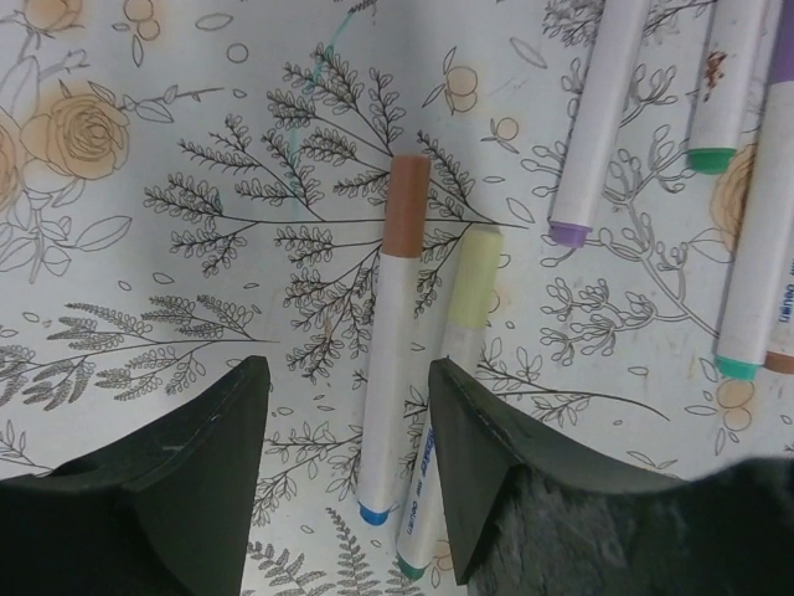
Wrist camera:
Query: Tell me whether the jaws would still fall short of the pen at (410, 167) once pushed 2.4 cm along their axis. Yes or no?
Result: yes
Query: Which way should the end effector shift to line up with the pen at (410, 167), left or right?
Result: right
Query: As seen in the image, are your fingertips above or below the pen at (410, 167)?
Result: below
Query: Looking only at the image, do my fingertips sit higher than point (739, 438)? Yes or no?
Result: yes
